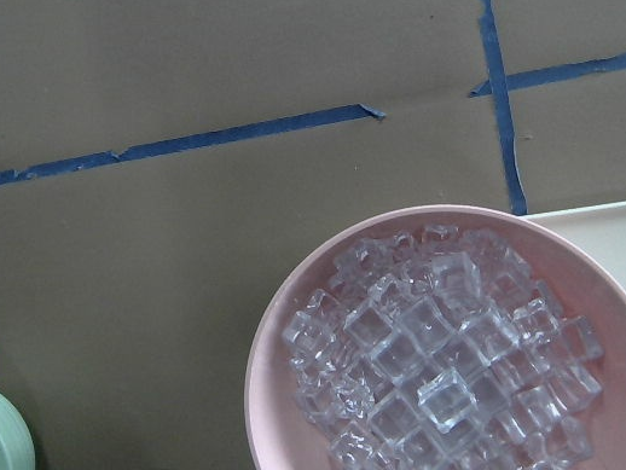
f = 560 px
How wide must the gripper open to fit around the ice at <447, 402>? 27 millimeters
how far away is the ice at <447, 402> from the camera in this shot 304 millimeters
